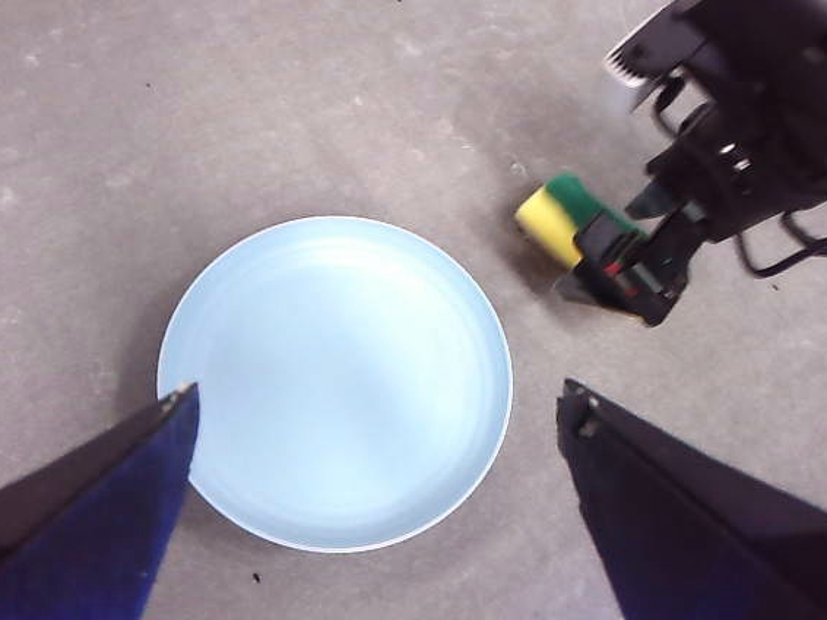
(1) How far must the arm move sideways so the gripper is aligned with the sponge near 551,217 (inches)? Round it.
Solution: Best guess: 4 in right.
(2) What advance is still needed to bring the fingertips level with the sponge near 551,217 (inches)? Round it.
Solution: Roughly 12 in ahead of the tips.
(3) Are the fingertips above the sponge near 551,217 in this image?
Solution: No.
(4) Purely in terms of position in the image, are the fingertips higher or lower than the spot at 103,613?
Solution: In the image, the fingertips appear higher than the spot at 103,613.
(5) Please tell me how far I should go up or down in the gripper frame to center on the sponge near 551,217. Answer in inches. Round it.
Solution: Move the gripper 2 in down.
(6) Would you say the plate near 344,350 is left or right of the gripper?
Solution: The plate near 344,350? left.
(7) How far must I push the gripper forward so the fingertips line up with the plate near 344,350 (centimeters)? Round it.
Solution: 24 cm forward.
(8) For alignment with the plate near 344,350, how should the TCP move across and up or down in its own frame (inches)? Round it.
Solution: You'd move 1 in left and 4 in down.
